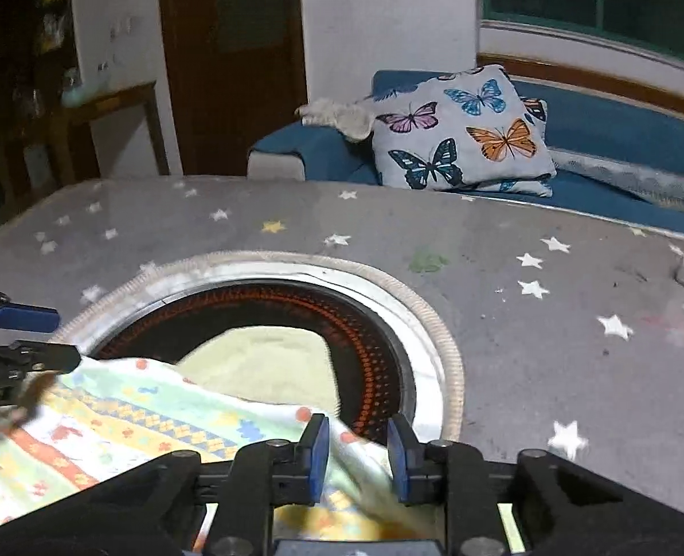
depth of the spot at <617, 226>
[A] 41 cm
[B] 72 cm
[A] 41 cm
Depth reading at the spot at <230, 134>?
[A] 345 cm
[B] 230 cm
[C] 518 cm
[B] 230 cm
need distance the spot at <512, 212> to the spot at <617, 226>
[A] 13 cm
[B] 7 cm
[A] 13 cm
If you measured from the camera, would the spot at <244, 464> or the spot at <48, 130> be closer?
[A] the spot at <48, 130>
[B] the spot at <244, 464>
[B] the spot at <244, 464>
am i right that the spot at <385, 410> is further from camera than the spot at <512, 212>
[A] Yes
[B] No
[B] No
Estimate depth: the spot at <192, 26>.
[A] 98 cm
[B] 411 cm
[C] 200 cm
[C] 200 cm
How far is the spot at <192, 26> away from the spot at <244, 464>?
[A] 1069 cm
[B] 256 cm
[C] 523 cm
[B] 256 cm
